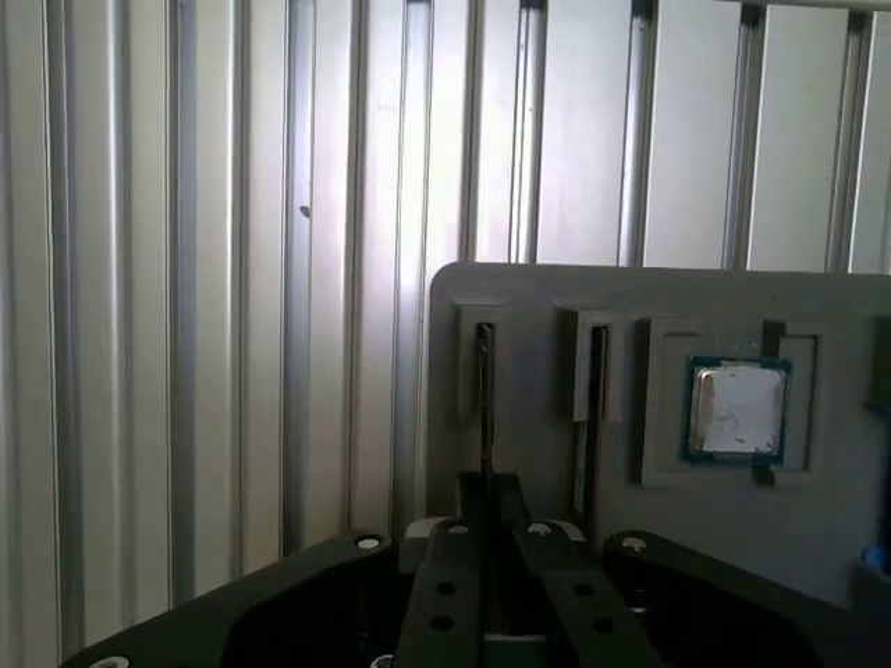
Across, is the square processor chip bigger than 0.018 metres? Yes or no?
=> Yes
